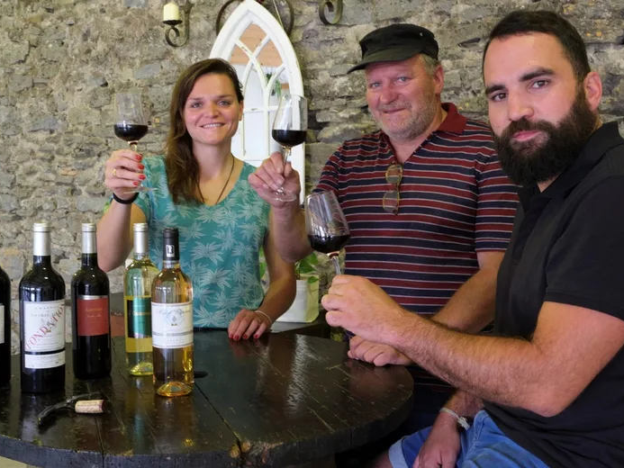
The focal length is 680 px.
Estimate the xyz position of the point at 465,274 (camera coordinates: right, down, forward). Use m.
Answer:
(0.49, 0.13, 2.14)

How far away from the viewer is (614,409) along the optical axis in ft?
4.28

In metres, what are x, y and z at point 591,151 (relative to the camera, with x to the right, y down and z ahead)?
(0.59, -0.17, 1.42)

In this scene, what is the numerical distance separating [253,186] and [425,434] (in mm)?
852

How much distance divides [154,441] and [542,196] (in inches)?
37.7

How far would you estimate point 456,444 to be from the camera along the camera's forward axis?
1.76 metres

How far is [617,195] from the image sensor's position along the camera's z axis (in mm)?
1271

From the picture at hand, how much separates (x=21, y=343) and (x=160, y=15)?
3.62 m

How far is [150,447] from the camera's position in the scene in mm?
1218

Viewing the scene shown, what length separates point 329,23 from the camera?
146 inches

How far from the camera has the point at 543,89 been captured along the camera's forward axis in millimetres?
1509

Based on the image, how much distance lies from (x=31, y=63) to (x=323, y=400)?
491cm

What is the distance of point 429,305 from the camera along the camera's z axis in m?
2.13

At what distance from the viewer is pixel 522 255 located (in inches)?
60.2

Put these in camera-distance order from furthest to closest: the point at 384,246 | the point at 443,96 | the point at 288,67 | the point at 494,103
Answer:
the point at 288,67, the point at 443,96, the point at 384,246, the point at 494,103

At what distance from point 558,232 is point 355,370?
648 mm

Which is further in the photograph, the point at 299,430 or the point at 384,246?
the point at 384,246

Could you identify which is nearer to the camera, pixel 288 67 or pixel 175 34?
pixel 288 67

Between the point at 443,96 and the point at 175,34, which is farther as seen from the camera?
the point at 175,34

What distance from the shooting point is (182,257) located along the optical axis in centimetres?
231

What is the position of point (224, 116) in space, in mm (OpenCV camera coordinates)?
(-306, -411, 2387)

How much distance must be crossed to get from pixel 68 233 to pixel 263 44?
238 centimetres

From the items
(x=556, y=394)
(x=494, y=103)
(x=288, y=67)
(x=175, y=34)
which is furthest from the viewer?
(x=175, y=34)
